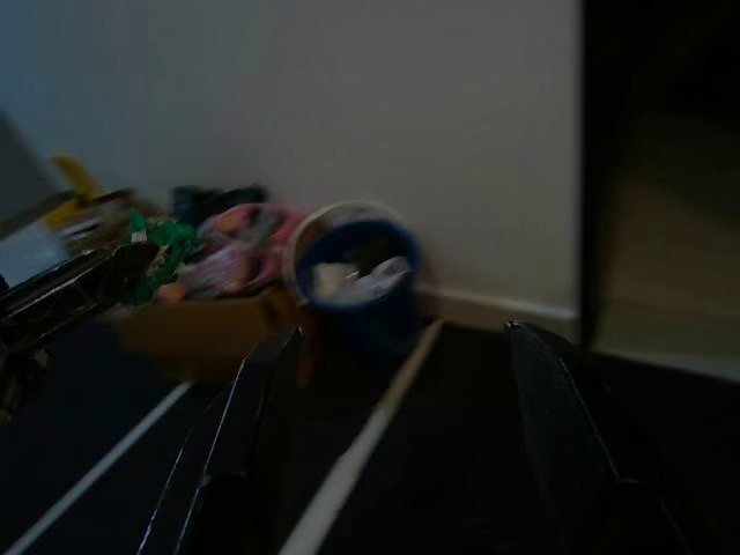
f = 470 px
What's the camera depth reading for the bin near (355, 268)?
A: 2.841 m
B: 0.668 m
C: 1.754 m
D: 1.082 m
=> D
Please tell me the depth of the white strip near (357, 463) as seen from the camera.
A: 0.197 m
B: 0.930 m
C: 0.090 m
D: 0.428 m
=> B
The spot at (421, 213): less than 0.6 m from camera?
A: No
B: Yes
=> A
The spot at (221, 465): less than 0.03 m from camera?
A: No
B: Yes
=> A
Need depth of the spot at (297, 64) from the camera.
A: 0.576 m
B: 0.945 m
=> B
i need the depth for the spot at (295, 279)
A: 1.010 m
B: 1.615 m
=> A
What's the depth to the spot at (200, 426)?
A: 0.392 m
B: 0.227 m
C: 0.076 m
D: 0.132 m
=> C
